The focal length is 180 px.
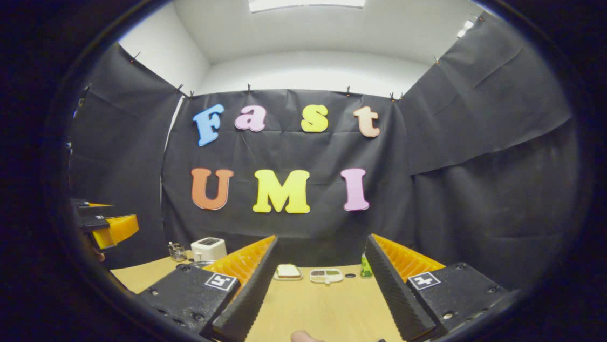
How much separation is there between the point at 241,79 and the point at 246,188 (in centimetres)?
175.0

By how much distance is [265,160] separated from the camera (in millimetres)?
1154

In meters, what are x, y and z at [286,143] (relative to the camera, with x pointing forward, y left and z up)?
(1.199, 0.119, 0.219)

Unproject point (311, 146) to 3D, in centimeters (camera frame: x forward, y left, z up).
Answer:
(119.6, -5.1, 19.2)

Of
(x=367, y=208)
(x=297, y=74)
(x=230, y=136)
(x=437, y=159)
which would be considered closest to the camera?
(x=437, y=159)

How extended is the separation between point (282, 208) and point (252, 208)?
0.648 ft

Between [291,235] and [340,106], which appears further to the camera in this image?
[340,106]

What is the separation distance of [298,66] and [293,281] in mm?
2558

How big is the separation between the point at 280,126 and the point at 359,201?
82.0cm

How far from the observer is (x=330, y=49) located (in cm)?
210.8

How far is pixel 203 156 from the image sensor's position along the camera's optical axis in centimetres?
110.0

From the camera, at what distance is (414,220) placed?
3.192ft

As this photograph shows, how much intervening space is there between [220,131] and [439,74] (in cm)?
162.8

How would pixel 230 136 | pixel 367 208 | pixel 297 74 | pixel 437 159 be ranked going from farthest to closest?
pixel 297 74, pixel 230 136, pixel 367 208, pixel 437 159

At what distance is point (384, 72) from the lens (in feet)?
6.248

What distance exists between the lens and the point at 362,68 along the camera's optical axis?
193.1 cm

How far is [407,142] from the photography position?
114.6 cm

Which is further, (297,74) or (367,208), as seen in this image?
(297,74)

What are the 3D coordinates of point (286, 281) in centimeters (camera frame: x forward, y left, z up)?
(65.1, 9.5, -57.8)

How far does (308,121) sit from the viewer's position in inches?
49.47

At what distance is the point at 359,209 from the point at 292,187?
1.490 feet

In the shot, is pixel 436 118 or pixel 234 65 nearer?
pixel 436 118

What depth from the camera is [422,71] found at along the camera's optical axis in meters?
1.949
